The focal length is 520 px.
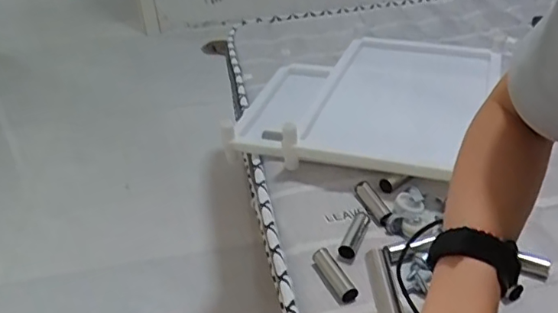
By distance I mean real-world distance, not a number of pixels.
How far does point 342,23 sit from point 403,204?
0.843 m

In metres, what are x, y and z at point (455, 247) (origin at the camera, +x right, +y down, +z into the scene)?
(0.130, 0.067, 0.385)

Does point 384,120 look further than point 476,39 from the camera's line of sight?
No

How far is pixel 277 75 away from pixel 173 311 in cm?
61.3

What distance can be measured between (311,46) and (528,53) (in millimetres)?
975

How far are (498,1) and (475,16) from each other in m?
0.131

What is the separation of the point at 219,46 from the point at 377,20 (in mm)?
1551

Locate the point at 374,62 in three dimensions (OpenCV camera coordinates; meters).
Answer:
(0.195, -0.194, 1.075)

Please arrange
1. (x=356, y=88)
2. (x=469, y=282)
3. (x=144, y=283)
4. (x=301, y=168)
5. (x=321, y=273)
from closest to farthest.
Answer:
(x=469, y=282) < (x=321, y=273) < (x=301, y=168) < (x=356, y=88) < (x=144, y=283)

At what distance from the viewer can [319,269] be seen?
0.662m

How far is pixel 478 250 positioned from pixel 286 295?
1.031 ft

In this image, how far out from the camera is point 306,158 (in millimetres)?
830

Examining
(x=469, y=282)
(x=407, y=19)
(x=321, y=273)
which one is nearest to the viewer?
(x=469, y=282)

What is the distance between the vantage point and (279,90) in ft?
3.447

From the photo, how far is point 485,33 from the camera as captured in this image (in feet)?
4.313

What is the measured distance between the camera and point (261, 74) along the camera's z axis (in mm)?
1164

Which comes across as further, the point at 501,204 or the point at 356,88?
the point at 356,88

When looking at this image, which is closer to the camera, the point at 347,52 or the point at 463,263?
the point at 463,263

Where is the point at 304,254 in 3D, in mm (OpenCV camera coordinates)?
(34, 129, 688)

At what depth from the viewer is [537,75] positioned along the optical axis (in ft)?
1.115

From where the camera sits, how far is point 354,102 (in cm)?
99.5

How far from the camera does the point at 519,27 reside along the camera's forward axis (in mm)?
1312

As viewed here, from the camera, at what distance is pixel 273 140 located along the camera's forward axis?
0.859 m
